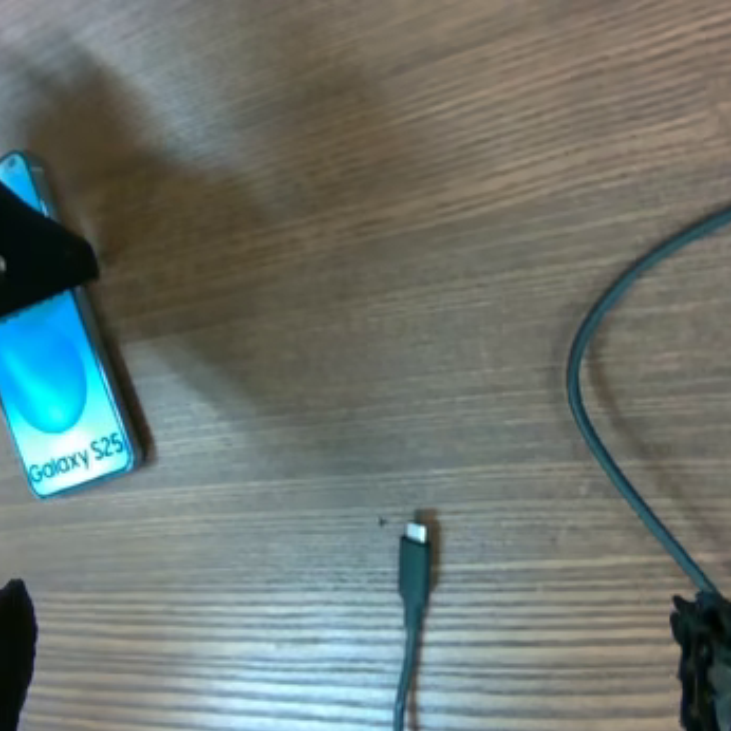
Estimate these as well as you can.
how far left-right is the phone at x=66, y=419 relative to the hand
12.9 cm to the left.
What is the depth gap between the gripper fingertips and the phone at x=66, y=419, along the approach direction only?
19.1 cm.
